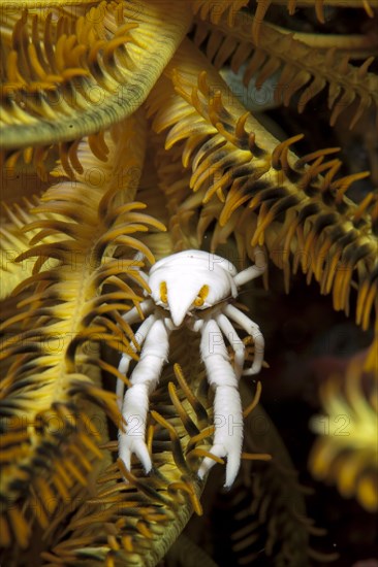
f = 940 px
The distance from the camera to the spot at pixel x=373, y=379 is 0.078 metres.
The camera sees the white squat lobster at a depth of 0.099 metres.
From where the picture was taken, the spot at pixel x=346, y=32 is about 0.115 metres away.
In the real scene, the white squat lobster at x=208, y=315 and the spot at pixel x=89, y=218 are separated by 0.016 metres, point to point.
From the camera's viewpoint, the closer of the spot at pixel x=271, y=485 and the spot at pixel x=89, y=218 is the spot at pixel x=89, y=218.
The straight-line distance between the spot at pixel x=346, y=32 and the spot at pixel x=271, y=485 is 0.056 metres.
